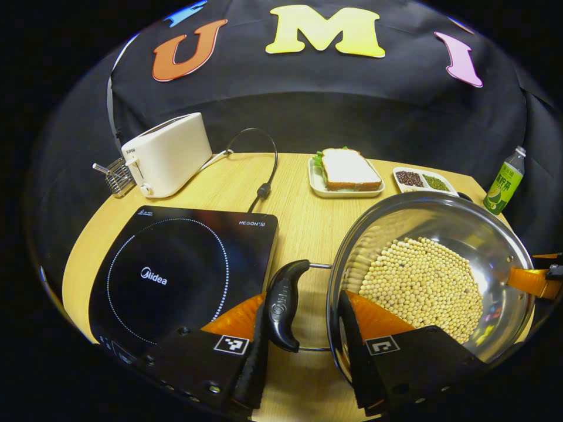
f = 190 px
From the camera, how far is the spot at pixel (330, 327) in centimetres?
9.2 cm

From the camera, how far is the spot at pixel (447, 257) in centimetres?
16.5 cm

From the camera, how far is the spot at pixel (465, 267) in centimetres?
14.3 cm

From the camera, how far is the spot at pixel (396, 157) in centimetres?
50.0 cm

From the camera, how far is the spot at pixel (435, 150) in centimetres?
42.9 cm

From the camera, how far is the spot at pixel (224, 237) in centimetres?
21.2 cm

